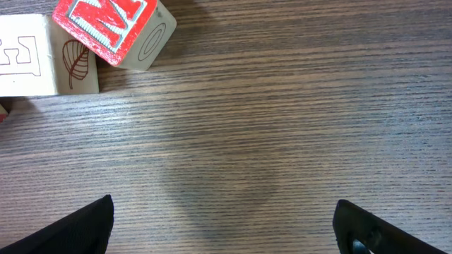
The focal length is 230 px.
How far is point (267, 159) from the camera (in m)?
0.12
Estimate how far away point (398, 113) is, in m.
0.12
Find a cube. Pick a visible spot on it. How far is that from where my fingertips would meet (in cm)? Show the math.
Where the fingertips would meet: at (223, 210), depth ≈ 9.5 cm
Cube: at (47, 62), depth ≈ 8.7 cm
Forward = object depth - fingertip depth = 8.7 - 9.5 = -0.8 cm
Right of the fingertips ≈ -6.8 cm
Down from the fingertips ≈ -5.9 cm
Total distance = √(forward² + right² + down²) = √((-0.8)² + (-6.8)² + (-5.9)²) = 9.0 cm
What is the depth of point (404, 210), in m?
0.12
